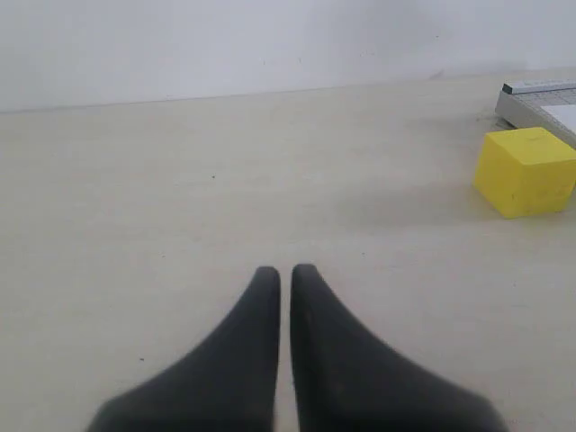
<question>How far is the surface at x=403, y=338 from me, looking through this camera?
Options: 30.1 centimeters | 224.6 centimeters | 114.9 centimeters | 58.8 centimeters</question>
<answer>30.1 centimeters</answer>
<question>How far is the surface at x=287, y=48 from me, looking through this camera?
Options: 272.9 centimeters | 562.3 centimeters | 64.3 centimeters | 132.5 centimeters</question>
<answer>64.3 centimeters</answer>
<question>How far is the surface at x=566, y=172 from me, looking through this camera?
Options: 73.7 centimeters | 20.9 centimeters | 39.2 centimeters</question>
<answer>39.2 centimeters</answer>
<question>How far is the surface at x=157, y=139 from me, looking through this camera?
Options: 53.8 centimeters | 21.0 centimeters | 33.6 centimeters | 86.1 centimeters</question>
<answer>53.8 centimeters</answer>
